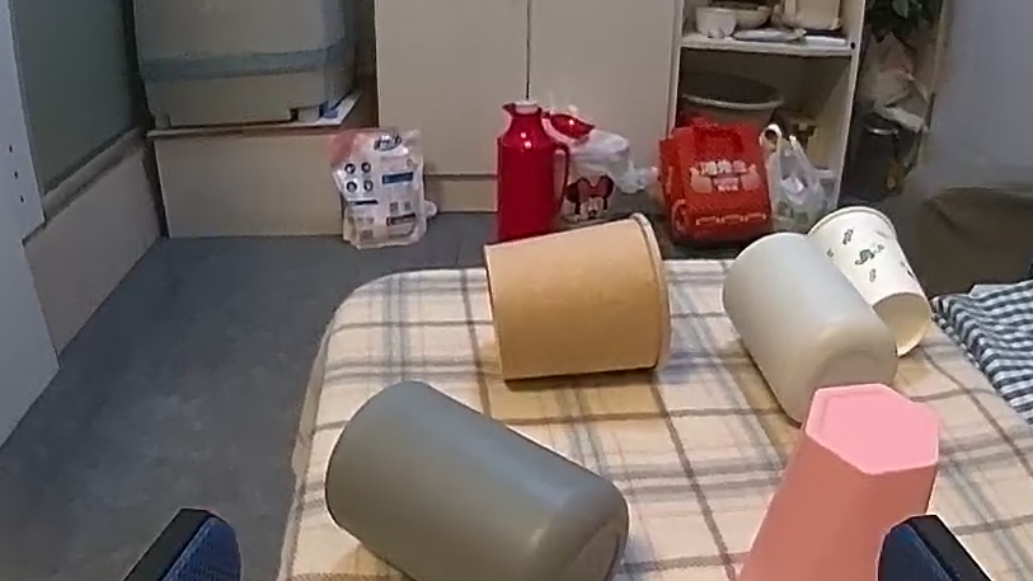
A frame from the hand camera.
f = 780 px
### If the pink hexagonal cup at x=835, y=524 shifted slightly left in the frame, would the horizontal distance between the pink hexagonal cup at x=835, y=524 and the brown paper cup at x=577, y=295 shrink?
yes

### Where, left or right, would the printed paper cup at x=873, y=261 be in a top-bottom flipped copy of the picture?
right

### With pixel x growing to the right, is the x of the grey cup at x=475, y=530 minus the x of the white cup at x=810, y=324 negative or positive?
negative

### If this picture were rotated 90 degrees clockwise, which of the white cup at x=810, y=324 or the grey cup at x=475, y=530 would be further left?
the grey cup

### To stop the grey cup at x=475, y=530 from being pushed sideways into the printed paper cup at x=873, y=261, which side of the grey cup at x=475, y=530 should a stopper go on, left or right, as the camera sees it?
right

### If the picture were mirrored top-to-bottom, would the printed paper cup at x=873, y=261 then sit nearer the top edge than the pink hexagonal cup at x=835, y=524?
no

